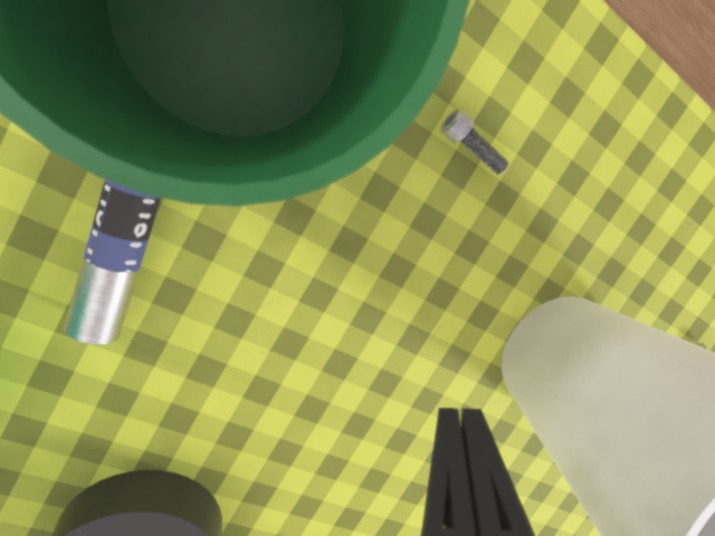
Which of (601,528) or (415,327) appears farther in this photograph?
(415,327)

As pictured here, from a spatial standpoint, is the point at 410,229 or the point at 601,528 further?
the point at 410,229

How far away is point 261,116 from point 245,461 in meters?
0.12

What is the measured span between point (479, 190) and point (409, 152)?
29mm

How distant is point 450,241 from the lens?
0.567ft

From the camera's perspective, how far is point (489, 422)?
203 millimetres

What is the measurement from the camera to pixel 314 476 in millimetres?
193

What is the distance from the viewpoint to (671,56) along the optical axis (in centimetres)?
100.9

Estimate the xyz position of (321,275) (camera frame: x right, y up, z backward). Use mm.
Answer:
(-12, -2, -167)

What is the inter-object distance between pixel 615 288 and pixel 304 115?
141 mm

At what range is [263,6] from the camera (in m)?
0.14

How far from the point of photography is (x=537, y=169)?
0.559ft

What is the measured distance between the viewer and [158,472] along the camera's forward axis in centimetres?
17.7

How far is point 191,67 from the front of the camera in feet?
0.45

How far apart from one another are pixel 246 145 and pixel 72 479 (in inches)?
5.23

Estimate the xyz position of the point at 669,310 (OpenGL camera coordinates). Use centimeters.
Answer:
(13.5, -1.9, -20.4)

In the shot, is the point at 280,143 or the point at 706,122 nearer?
the point at 280,143
